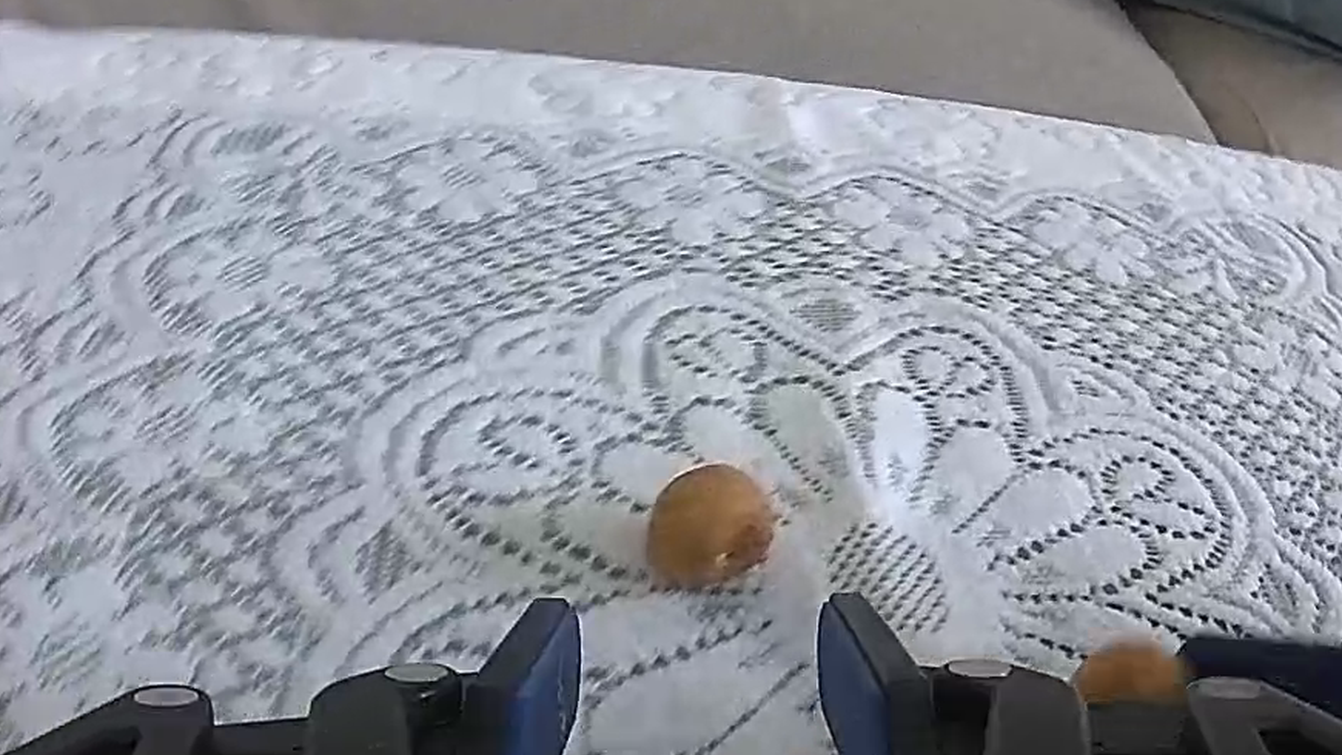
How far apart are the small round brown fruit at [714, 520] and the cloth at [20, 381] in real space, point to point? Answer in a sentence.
The distance is about 7.4 in.
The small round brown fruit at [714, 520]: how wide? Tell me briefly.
Approximately 1.1 in.
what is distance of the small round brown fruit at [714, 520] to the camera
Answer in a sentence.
I'd estimate 9.5 in.
